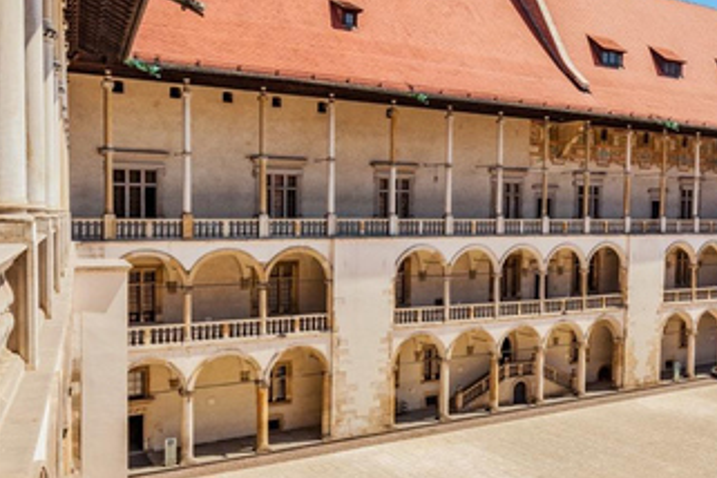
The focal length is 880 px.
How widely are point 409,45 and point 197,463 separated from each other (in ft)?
47.6

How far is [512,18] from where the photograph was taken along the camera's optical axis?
1329 inches

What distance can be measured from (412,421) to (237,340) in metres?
6.65

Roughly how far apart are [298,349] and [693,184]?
1849 centimetres

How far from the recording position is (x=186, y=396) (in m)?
24.2

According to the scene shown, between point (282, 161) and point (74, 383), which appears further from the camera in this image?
point (282, 161)

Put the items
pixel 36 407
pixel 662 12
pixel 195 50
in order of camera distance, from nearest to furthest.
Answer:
pixel 36 407, pixel 195 50, pixel 662 12

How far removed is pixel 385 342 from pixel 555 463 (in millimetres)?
6408

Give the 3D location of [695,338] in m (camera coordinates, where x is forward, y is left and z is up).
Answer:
(35.93, -14.52, -4.27)

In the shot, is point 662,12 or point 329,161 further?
point 662,12

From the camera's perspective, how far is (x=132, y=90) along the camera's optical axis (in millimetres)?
24845

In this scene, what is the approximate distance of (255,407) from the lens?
26.4 meters

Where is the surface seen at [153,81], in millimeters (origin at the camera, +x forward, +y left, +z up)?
(24821, 5135, 4049)

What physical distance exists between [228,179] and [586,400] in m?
14.7

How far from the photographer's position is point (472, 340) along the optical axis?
30.3 meters

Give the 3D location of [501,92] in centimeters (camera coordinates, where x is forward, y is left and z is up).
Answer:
(2929, -482, 486)

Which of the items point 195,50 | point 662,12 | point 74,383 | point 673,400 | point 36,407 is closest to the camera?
point 36,407

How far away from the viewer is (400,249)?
1065 inches

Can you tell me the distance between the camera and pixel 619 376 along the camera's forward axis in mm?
32241

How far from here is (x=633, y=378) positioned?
106ft

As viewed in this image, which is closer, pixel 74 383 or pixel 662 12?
pixel 74 383

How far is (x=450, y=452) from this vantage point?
81.5ft

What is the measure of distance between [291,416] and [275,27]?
11482mm
